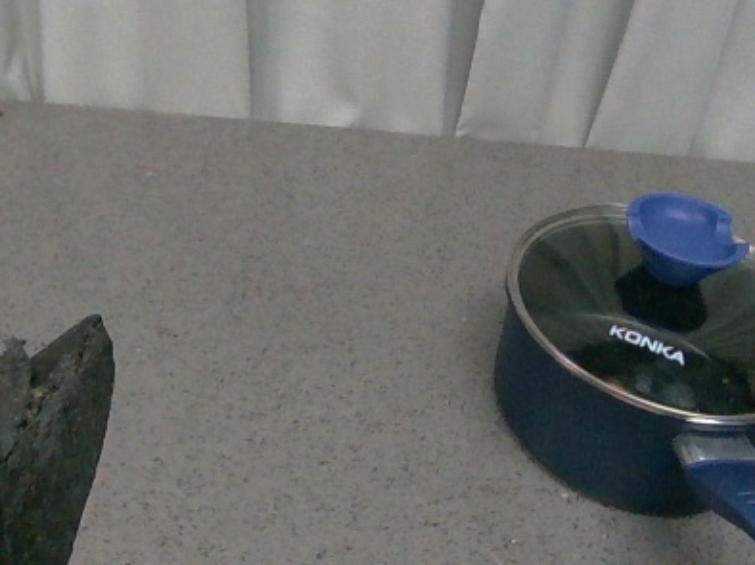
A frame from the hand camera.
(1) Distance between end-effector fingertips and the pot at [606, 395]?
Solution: The straight-line distance between the gripper tips and the pot at [606, 395] is 28.6 cm.
